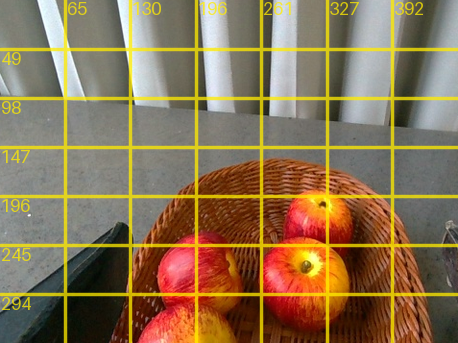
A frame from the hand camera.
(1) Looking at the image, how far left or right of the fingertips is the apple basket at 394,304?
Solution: Right 4.3 inches.
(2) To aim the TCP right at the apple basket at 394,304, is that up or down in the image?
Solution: Down.
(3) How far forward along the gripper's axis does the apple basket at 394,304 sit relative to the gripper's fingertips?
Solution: 5.1 inches.
